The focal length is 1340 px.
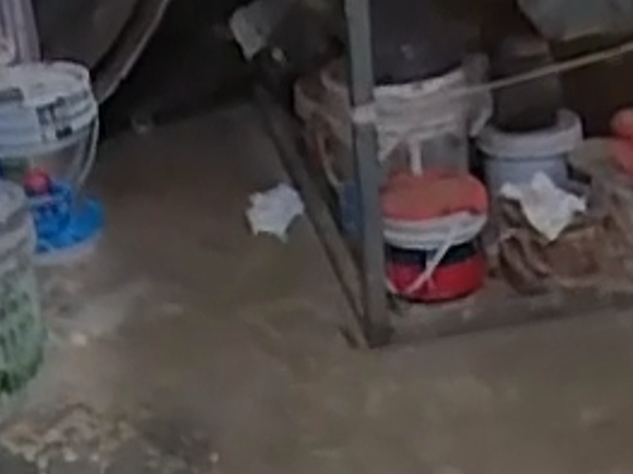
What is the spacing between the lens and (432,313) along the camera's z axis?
97.20 inches

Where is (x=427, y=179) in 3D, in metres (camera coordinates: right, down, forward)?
(0.200, -0.106, 2.506)

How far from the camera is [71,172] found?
8.770 ft

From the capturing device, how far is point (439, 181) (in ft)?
8.199

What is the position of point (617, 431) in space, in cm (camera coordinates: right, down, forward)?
(46.0, 30.2, 213.4)

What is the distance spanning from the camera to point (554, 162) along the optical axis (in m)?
2.698

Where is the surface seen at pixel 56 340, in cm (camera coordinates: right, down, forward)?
(-46.2, 18.4, 234.6)

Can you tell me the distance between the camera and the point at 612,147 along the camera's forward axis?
98.08 inches

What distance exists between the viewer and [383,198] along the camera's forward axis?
248.8cm

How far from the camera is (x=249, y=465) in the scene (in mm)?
1980

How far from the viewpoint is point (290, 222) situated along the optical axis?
2.874m

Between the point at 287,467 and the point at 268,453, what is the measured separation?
0.119 feet

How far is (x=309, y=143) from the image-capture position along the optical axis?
2.786m
